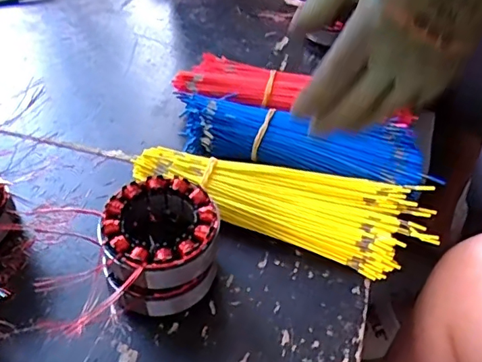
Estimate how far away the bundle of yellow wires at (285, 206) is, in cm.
46.5
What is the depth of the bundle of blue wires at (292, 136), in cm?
52.5
